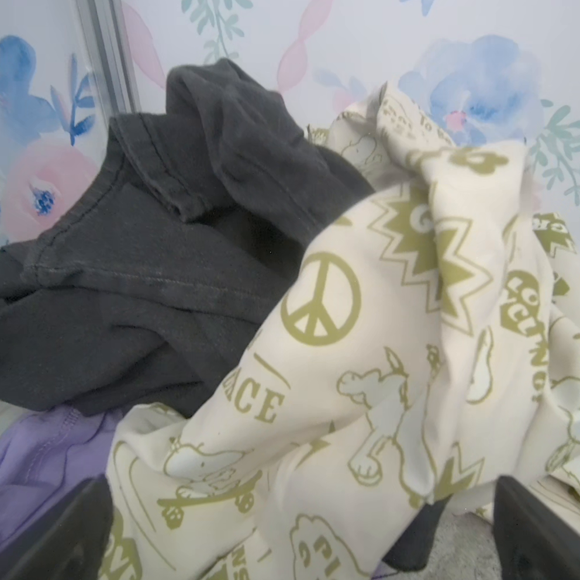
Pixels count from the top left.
[request] Fingertips to the lilac-purple cloth at pixel [52, 449]: how far, in mm? Leave out the unit.
[reply] 216
